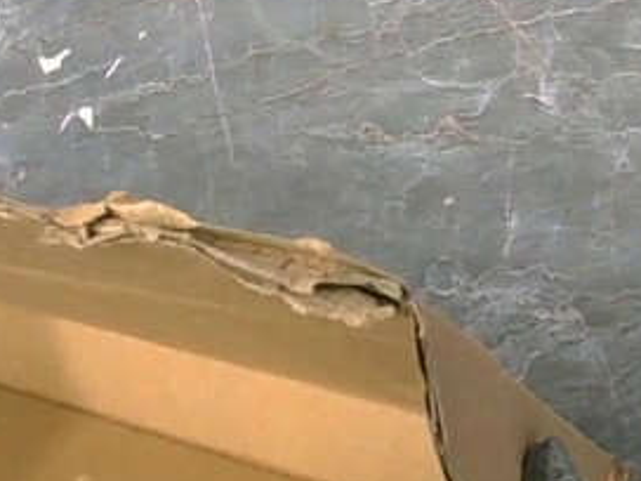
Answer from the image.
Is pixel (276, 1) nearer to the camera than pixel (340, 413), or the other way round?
pixel (340, 413)
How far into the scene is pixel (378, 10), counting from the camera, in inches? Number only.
12.2
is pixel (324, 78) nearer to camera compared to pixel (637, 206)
Nope.
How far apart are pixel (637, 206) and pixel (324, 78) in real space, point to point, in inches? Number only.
4.0
